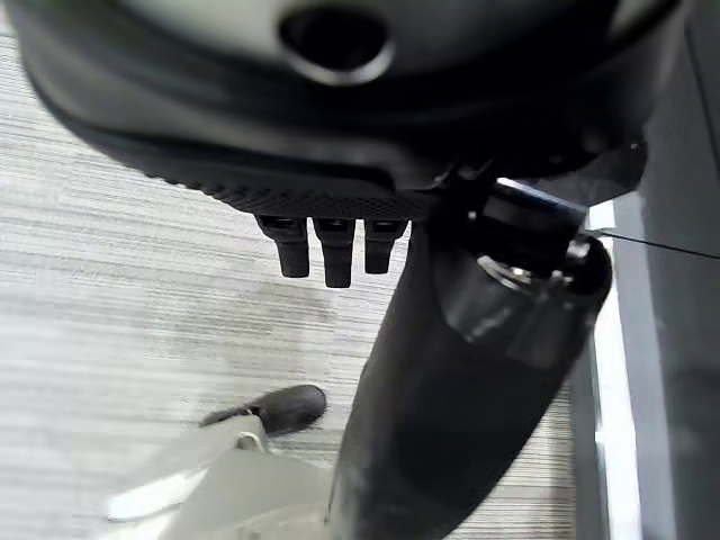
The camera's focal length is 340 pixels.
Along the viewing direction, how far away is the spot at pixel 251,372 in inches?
23.2
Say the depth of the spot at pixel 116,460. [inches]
20.4
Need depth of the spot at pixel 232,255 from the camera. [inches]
25.1
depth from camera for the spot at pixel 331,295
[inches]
25.8
